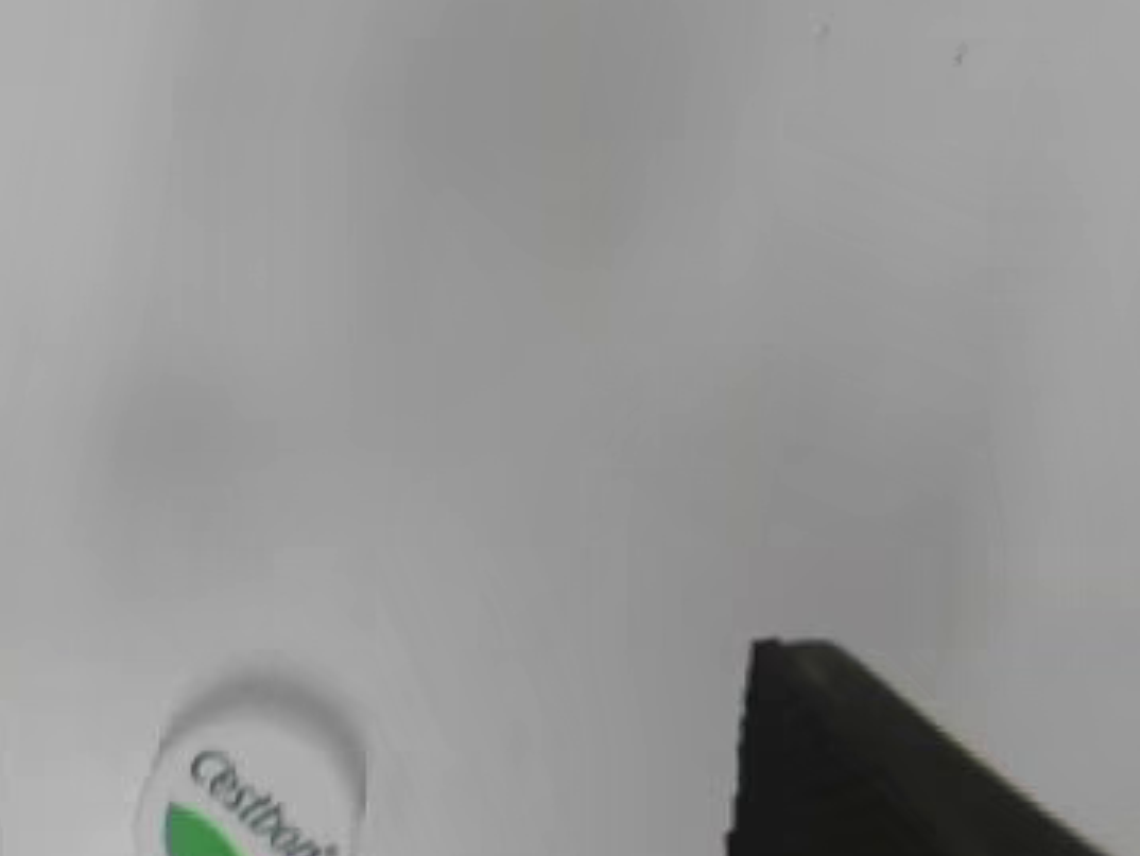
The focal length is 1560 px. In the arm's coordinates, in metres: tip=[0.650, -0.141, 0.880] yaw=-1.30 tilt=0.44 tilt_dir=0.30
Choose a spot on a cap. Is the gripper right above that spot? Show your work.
Cap: pixel (351, 832)
Spot straight below the gripper: (364, 626)
Offset right in the picture ≈ -0.002 m
Offset up in the picture ≈ -0.029 m
Picture right, in the arm's axes = (cos(yaw), sin(yaw)) = (cos(-1.30), sin(-1.30)) = (0.267, -0.964)
Picture up, in the arm's axes = (-sin(yaw), cos(yaw)) = (0.964, 0.267)
Move = offset right × picture right + offset up × picture up = -0.002 × (0.267, -0.964) + (-0.029) × (0.964, 0.267) = (-0.028, -0.006) m
Goal = tip + move = (0.650, -0.141) + (-0.028, -0.006) = (0.622, -0.147) m
Length of the move = √((-0.028)² + (-0.006)²) = 0.029 m
Lined up (within 0.02 m)? 0.029 ≥ 0.02, so no
